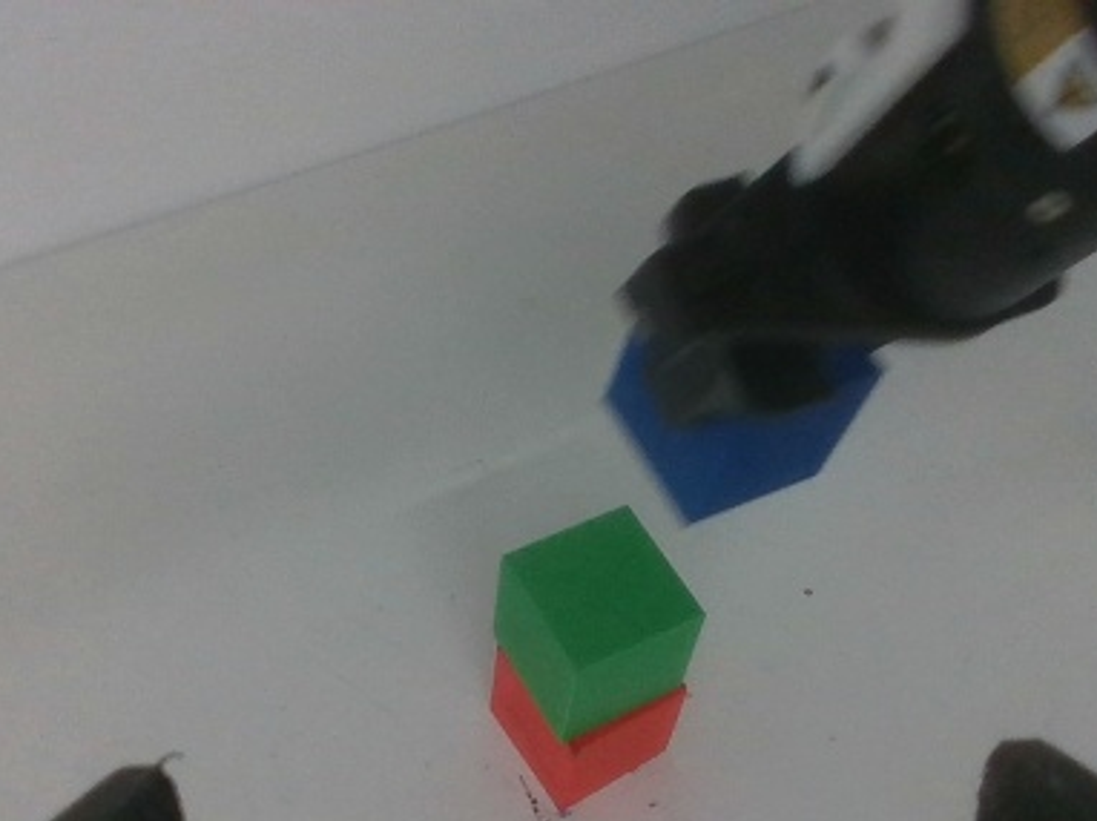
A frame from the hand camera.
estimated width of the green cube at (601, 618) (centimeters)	7
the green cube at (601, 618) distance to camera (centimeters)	41
